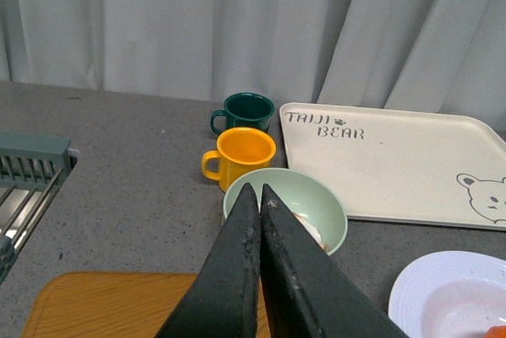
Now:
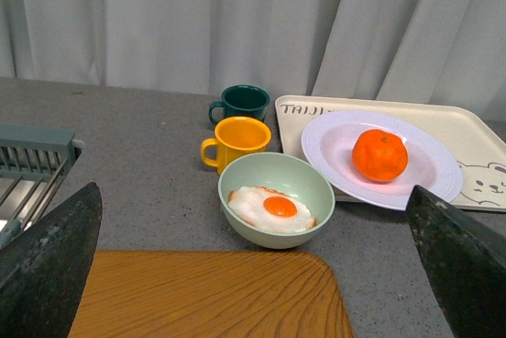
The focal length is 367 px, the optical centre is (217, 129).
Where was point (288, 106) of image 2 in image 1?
[293, 113]
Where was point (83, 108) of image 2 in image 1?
[80, 114]
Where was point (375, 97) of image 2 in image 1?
[383, 106]
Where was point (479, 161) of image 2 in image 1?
[493, 175]
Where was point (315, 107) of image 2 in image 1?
[321, 116]
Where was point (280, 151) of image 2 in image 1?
[285, 162]
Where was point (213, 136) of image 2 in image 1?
[215, 147]
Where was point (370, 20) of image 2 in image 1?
[380, 26]
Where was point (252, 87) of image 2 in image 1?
[256, 95]
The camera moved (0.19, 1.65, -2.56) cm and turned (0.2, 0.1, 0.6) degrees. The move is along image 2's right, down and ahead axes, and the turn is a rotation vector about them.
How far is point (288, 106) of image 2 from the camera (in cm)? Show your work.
Same point in image 1: (293, 113)
Lens distortion: small
With the camera's turn undone = (293, 113) rotated by (-0.2, -0.1, -0.6) degrees = (292, 113)
Disparity in y = 113 - 106 = 7 px, too small to triangulate
Depth by eye ≈ 68.6 cm
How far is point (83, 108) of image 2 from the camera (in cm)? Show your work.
Same point in image 1: (80, 114)
Lens distortion: small
With the camera's turn undone = (80, 114) rotated by (-0.2, -0.1, -0.6) degrees = (79, 117)
Disparity in y = 117 - 108 = 9 px, too small to triangulate
Depth by eye ≈ 66.2 cm
